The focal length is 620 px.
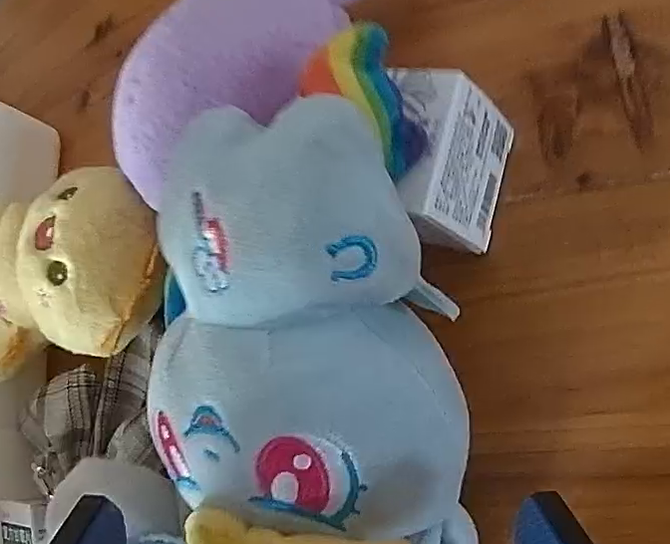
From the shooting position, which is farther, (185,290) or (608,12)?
(608,12)

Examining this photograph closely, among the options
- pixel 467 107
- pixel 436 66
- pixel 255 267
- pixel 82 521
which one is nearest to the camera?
pixel 82 521

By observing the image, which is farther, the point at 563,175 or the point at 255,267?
the point at 563,175

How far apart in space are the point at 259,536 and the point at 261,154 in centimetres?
8.4

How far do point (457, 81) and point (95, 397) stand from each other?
18.6 centimetres

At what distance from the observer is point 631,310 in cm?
15.0

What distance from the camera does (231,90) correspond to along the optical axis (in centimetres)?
16.7

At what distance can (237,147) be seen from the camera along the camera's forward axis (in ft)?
0.424

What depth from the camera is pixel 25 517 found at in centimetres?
23.4

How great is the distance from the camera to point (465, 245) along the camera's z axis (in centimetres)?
17.1

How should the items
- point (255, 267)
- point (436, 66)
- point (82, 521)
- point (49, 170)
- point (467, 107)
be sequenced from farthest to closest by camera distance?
point (49, 170)
point (436, 66)
point (467, 107)
point (255, 267)
point (82, 521)

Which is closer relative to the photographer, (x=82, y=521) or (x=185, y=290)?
(x=82, y=521)

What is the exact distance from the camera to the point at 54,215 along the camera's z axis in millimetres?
220

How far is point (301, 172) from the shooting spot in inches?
4.66

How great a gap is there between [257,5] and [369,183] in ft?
0.270

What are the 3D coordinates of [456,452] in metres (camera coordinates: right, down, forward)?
(0.028, 0.042, 0.136)

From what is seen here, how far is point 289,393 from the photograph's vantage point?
12.5cm

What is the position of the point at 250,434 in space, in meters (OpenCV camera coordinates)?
(-0.018, 0.034, 0.126)

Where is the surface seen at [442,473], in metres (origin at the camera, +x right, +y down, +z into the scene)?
(0.025, 0.045, 0.133)

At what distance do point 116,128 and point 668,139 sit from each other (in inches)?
6.66

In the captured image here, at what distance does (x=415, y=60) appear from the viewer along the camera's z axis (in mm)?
206

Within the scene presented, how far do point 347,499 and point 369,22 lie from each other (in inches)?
6.78

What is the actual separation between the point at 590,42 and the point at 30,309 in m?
0.226
